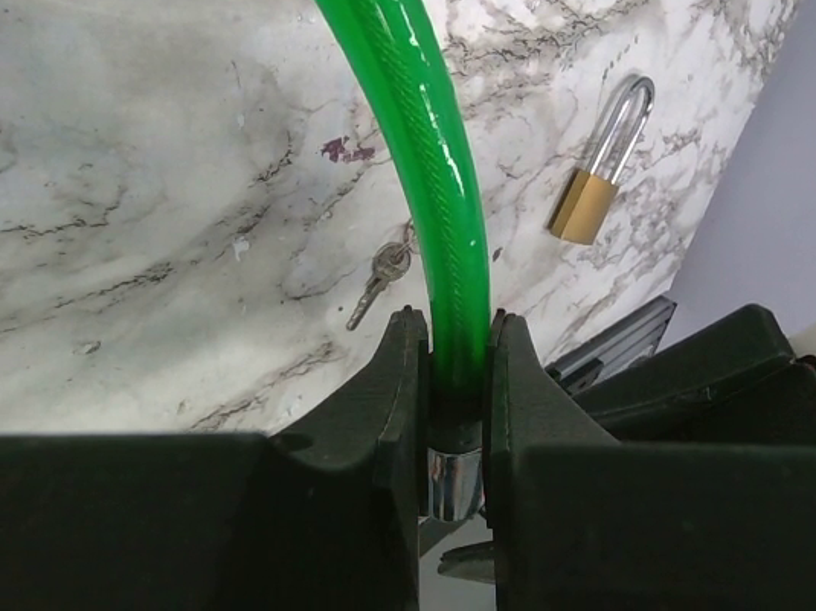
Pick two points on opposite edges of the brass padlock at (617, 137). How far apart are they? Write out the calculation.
Physical span: about 11.4 cm
Edge pixels: (567, 239), (648, 77)
Apparent span = sqrt((648 - 567)^2 + (239 - 77)^2) = 181 px
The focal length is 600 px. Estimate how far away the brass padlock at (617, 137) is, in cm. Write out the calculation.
Depth = focal length * physical span / apparent span = 600 * 11.4 / 181 = 37.8 cm
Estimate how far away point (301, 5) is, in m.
0.175
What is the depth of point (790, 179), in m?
0.686
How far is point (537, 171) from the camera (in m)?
0.338
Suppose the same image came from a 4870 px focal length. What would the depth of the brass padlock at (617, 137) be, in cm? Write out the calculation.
Depth = focal length * physical span / apparent span = 4870 * 11.4 / 181 = 306.7 cm
